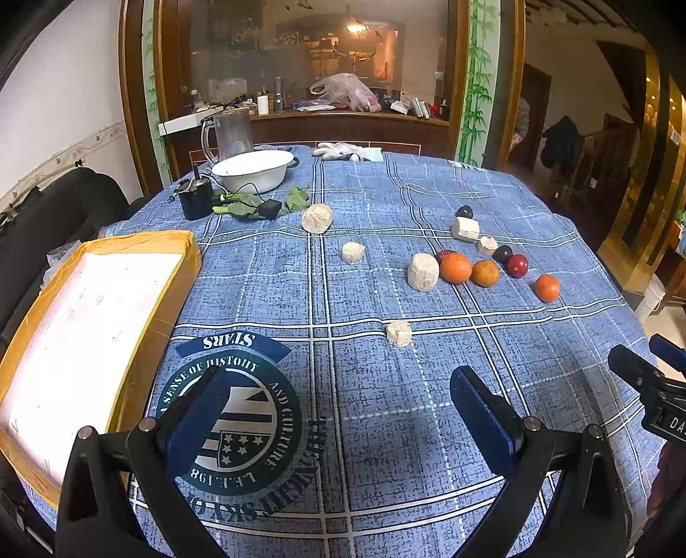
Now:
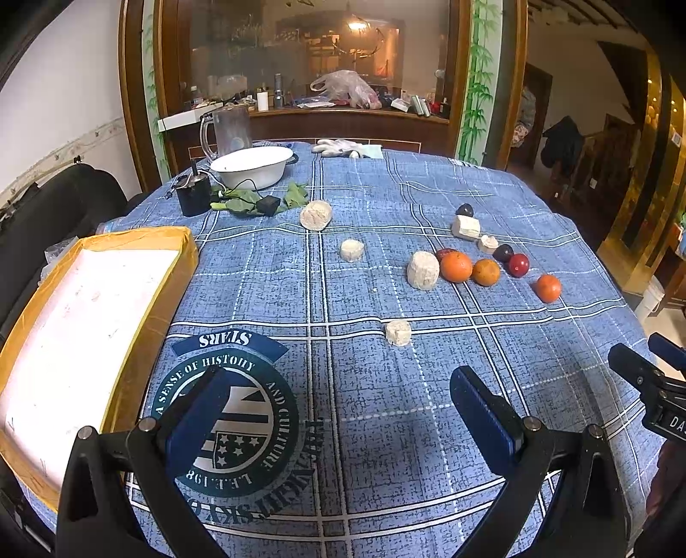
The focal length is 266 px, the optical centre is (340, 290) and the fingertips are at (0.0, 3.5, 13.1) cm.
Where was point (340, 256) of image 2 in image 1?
[341, 258]
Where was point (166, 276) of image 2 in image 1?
[169, 279]
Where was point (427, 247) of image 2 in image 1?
[427, 249]
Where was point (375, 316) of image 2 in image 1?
[376, 317]
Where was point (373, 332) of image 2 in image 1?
[374, 333]
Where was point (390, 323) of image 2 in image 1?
[391, 324]
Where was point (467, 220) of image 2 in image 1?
[466, 222]
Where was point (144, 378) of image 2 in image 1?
[149, 380]
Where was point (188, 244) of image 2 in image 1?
[191, 247]
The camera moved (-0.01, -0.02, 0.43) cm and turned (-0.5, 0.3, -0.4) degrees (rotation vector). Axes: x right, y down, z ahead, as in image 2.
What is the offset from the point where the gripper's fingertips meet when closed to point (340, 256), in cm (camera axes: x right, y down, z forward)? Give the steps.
Same point in image 1: (341, 258)
Lens distortion: small
Corrected for the turn = (341, 258) rotated by (0.5, -0.3, 0.4) degrees = (340, 256)
Disparity in x = 340 - 340 = 0 px, too small to triangulate
Depth by eye ≈ 27.1 cm
Right of the camera = (x - centre x) · depth / focal length = (340 - 340) · 27.1 / 266 = 0.0 cm
Down from the camera = (y - centre y) · depth / focal length = (256 - 290) · 27.1 / 266 = -3.5 cm
From the fingertips = (right, down, depth) - fingertips = (0.0, -3.5, 27.1) - (0.0, 3.5, 13.1) = (0.0, -7.0, 14.0) cm
Would closing now pinch that exact spot? no
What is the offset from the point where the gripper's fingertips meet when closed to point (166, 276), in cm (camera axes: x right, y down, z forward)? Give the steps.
Same point in image 1: (169, 279)
Lens distortion: too large to triangulate
Depth by eye ≈ 18.6 cm
Right of the camera ≈ -14.5 cm
Down from the camera ≈ -1.2 cm
From the fingertips = (right, down, depth) - fingertips = (-14.5, -1.2, 18.6) - (0.0, 3.5, 13.1) = (-14.5, -4.7, 5.5) cm
Would closing now pinch that exact spot? no
